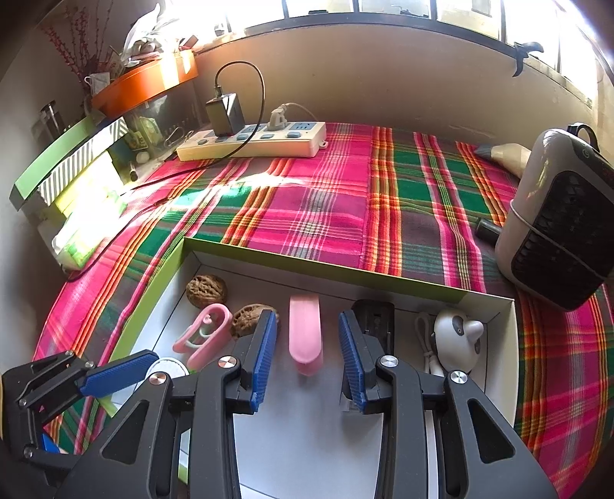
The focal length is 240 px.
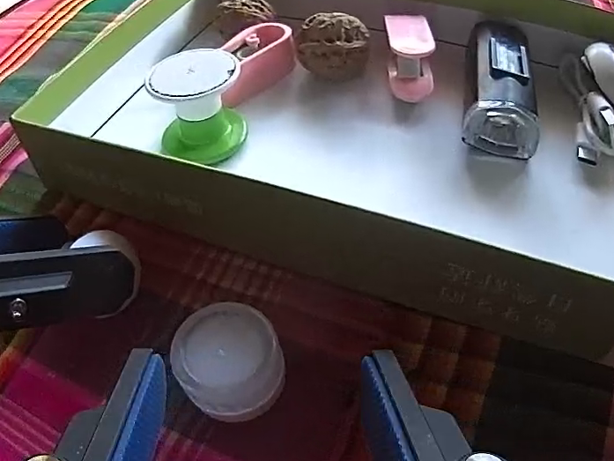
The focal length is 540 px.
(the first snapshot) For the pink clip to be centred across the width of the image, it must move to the right.
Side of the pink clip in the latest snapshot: right.
